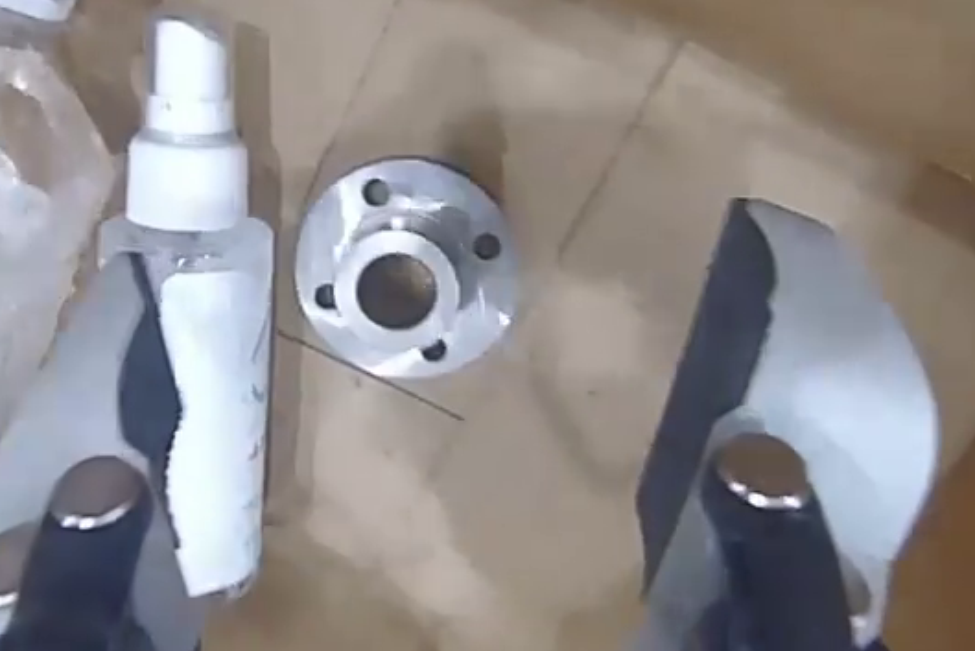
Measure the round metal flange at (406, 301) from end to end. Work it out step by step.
Physical size ≈ 5.5 cm
Edge pixels: (406, 159), (406, 380)
Size in the image = 380 - 159 = 221 px
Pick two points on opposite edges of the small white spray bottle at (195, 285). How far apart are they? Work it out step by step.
Physical size ≈ 11.2 cm
Edge pixels: (151, 91), (259, 558)
Size in the image = sqrt((259 - 151)^2 + (558 - 91)^2) = 479 px
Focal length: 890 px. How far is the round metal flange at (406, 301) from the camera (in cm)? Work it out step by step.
Distance = focal length * physical size / size in the image = 890 * 5.5 / 221 = 22.1 cm
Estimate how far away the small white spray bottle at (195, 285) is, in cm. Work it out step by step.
Distance = focal length * physical size / size in the image = 890 * 11.2 / 479 = 20.8 cm
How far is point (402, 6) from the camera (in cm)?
20.2
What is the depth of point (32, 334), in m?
0.21
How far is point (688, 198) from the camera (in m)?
0.21
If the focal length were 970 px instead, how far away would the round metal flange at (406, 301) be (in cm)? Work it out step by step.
Distance = focal length * physical size / size in the image = 970 * 5.5 / 221 = 24.1 cm
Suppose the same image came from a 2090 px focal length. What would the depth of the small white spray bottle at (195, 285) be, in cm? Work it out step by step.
Distance = focal length * physical size / size in the image = 2090 * 11.2 / 479 = 48.9 cm
